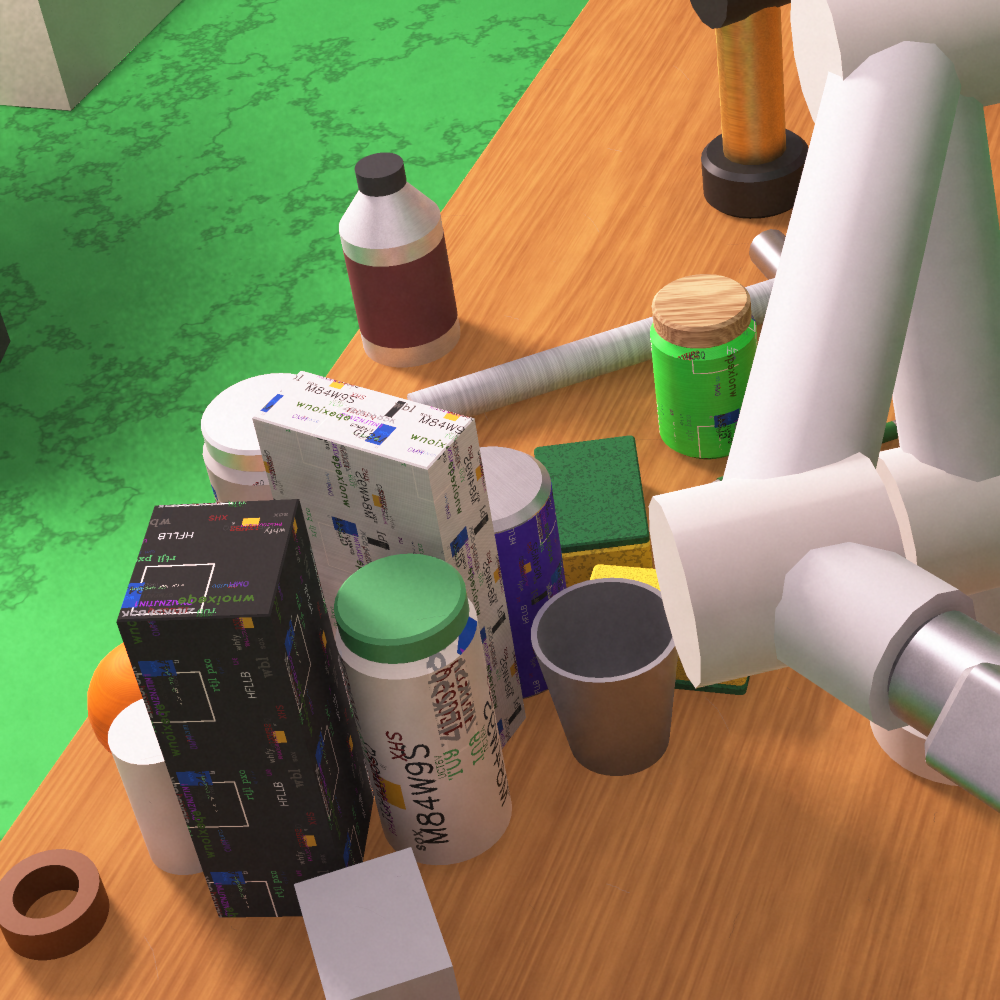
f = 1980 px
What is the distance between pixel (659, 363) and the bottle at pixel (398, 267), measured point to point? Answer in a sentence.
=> That's roughly 19.0 cm.
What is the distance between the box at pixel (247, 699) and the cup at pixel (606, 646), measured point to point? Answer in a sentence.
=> That's roughly 22.1 cm.
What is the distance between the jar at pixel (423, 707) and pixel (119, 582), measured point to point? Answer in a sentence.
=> That's roughly 136.1 cm.
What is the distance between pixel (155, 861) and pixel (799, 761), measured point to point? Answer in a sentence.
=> That's roughly 31.8 cm.
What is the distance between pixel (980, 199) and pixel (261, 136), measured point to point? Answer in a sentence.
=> That's roughly 218.9 cm.
